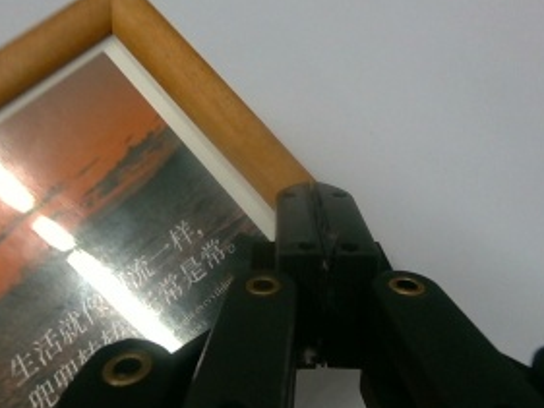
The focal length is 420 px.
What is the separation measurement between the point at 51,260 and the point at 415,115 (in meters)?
0.162

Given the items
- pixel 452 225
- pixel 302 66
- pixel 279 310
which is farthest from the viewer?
pixel 302 66

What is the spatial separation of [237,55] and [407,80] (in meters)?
0.088

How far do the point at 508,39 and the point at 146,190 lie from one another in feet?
0.700

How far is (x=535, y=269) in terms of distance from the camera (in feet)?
0.495

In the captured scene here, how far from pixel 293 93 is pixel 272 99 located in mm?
11

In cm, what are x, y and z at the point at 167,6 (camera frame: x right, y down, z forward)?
(-6.2, -11.8, 24.9)

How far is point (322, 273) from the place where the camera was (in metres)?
0.077

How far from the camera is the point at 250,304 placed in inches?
2.65

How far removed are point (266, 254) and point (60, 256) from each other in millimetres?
48

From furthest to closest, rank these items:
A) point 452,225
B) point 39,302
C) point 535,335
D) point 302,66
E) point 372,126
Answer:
point 302,66, point 372,126, point 452,225, point 535,335, point 39,302

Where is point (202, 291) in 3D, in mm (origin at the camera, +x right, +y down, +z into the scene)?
(-15, 19, 93)

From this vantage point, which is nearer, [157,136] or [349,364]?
[349,364]

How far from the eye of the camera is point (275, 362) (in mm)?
55

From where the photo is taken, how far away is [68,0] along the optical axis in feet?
0.839

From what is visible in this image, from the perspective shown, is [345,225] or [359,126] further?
[359,126]

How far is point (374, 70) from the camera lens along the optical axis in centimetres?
21.1

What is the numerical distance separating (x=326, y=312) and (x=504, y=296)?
0.100m

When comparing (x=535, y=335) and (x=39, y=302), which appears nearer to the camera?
(x=39, y=302)

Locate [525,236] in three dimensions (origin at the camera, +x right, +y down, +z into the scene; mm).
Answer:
(95, 12, 158)

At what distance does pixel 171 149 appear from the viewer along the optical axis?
0.101 metres

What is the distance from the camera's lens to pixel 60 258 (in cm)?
9.5

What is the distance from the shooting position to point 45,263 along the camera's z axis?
3.74 inches
